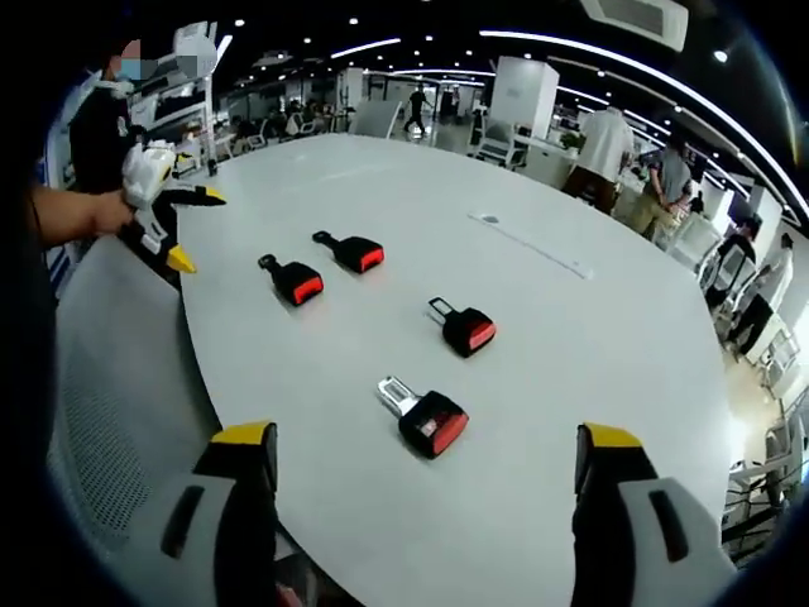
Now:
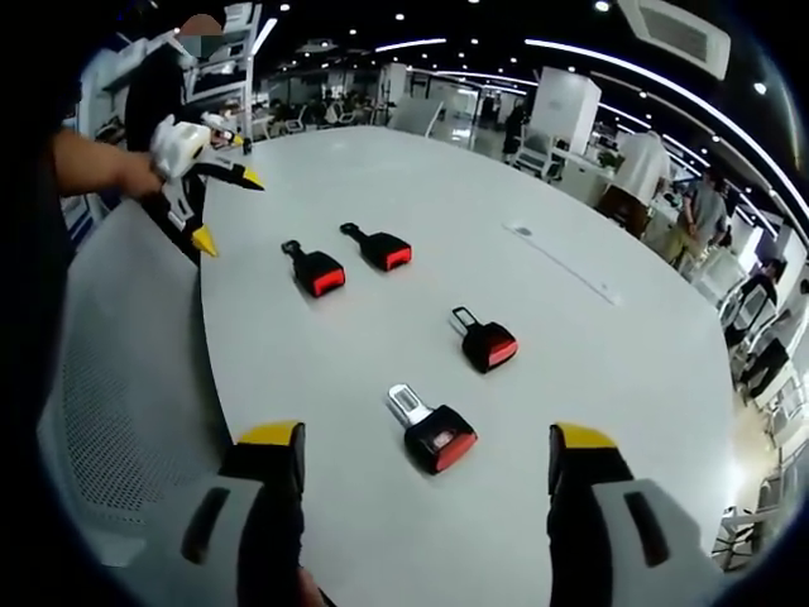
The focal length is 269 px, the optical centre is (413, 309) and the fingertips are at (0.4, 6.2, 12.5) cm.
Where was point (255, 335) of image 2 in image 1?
[242, 348]
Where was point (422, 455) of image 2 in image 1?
[418, 441]
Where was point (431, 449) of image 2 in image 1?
[426, 434]
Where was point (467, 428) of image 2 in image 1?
[457, 409]
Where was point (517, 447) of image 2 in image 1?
[508, 423]
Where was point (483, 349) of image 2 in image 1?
[463, 335]
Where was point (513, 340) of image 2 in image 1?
[491, 323]
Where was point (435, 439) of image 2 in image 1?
[428, 424]
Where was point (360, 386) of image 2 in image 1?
[349, 384]
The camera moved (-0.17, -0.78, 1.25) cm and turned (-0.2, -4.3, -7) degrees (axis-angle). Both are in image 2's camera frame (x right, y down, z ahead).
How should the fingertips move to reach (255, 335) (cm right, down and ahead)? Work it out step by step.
Same point in image 1: (242, 348)
Lens distortion: too large to triangulate
Estimated depth ≈ 27.7 cm
Right of the camera ≈ -18.6 cm
Down from the camera ≈ 3.1 cm
From the fingertips = (right, down, depth) - fingertips = (-18.6, 3.1, 27.7) - (0.4, 6.2, 12.5) = (-19.0, -3.1, 15.2) cm
Between the fingers? no
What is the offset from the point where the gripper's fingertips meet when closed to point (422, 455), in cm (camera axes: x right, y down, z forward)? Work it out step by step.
Same point in image 1: (418, 441)
Lens distortion: too large to triangulate
Estimated depth ≈ 19.4 cm
Right of the camera ≈ 0.7 cm
Down from the camera ≈ 11.8 cm
From the fingertips = (right, down, depth) - fingertips = (0.7, 11.8, 19.4) - (0.4, 6.2, 12.5) = (0.3, 5.6, 6.9) cm
Between the fingers? no
